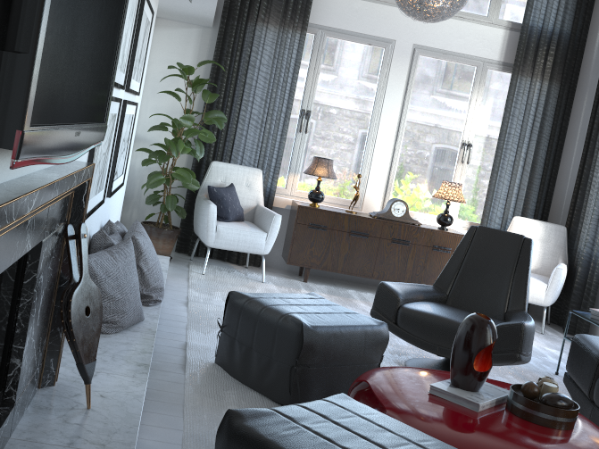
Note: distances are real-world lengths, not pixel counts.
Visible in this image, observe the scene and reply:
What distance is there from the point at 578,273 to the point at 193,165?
318cm

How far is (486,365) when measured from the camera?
304cm

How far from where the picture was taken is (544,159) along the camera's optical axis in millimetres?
6852

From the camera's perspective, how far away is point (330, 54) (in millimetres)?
6630

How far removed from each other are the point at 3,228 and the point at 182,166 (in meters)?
5.21

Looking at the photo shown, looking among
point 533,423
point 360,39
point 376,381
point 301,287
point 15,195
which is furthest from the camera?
point 360,39

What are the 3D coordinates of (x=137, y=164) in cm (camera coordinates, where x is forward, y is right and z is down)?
(652, -136, -50)

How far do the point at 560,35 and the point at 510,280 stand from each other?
3.06m

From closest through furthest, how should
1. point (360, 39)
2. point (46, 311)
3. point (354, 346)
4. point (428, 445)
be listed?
1. point (428, 445)
2. point (46, 311)
3. point (354, 346)
4. point (360, 39)

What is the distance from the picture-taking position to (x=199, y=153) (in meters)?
5.89

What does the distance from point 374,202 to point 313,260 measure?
0.87 m

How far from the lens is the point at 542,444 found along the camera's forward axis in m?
2.69

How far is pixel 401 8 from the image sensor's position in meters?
5.16

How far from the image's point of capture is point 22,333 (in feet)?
7.12

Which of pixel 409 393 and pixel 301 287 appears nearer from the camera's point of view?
pixel 409 393

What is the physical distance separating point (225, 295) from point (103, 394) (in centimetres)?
262

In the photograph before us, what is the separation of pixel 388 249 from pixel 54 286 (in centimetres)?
414

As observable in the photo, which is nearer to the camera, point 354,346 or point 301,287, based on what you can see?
point 354,346

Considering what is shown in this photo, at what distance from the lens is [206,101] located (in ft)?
19.0

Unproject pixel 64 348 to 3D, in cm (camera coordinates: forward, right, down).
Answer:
(308, -92, 49)

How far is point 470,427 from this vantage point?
8.86 ft

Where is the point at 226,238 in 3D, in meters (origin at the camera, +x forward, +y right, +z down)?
(5.86, -0.54, 0.11)

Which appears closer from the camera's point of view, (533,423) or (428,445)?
(428,445)
